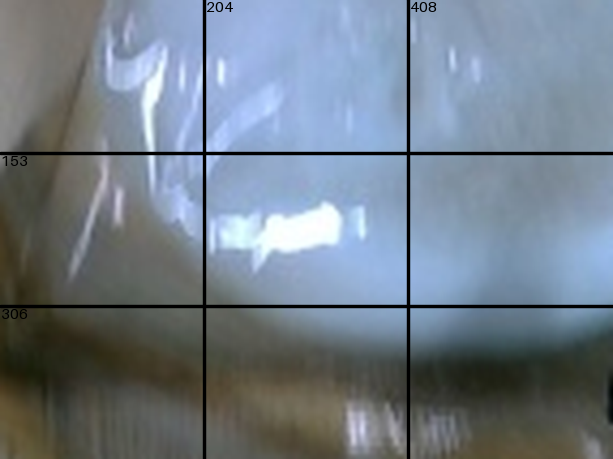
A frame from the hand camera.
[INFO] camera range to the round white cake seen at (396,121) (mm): 126
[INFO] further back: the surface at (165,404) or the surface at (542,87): surface at (542,87)
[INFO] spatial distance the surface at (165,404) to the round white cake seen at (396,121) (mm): 48
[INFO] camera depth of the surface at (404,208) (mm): 121
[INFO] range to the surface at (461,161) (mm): 126
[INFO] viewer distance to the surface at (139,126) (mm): 117
